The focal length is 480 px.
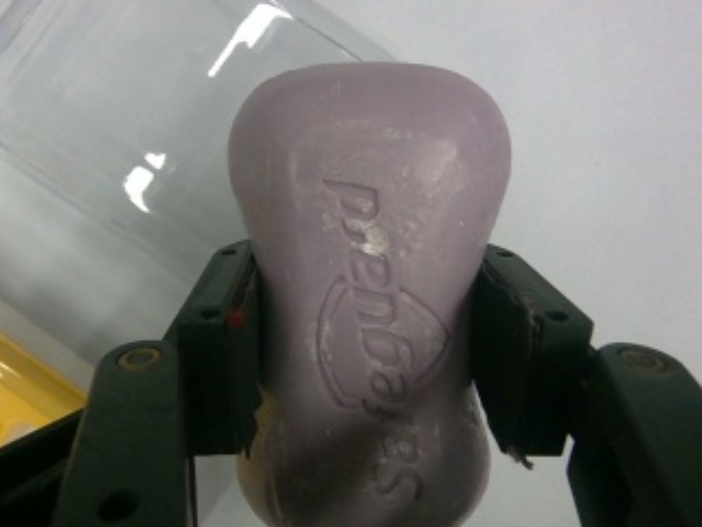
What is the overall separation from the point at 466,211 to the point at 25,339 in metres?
0.131

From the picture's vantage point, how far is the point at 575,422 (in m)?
0.076

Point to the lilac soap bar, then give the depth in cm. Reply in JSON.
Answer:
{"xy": [367, 297], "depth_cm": 8.0}

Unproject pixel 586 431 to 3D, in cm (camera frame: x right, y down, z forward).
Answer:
(3.5, 2.5, 7.3)

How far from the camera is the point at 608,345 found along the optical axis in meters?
0.074

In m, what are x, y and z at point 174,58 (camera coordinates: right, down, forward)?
(-0.060, -0.070, 0.157)

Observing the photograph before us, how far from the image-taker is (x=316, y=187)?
0.252 feet

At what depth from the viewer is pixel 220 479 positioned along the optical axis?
0.157 meters

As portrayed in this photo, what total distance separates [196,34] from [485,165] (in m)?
0.124

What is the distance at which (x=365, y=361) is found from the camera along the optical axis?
0.080 meters

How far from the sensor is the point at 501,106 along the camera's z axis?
0.558 feet

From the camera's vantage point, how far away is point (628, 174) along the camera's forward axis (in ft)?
0.576

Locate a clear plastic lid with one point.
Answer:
(128, 121)

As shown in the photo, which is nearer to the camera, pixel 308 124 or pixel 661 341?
pixel 308 124

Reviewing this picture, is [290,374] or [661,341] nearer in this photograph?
[290,374]

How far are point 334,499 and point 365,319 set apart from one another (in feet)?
0.106

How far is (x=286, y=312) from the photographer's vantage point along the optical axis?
0.082 m

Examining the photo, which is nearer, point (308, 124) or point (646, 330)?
point (308, 124)

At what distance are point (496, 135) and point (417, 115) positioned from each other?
0.050ft
